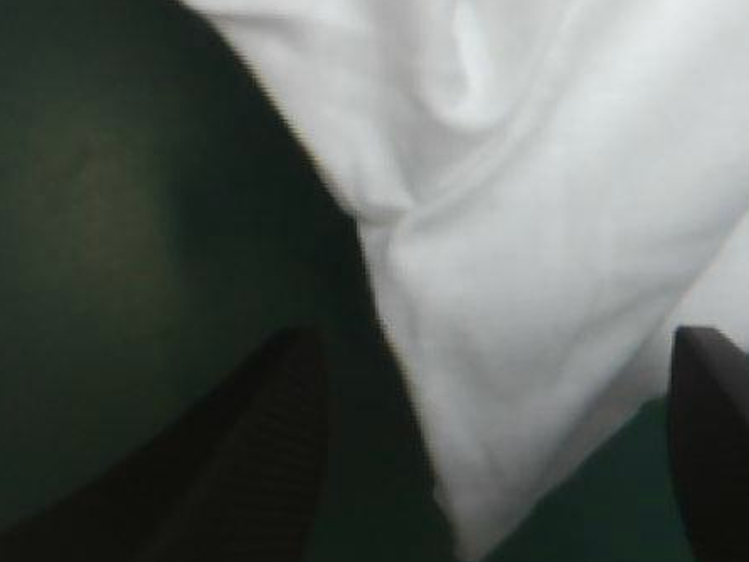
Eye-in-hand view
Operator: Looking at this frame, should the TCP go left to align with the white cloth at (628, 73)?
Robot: No
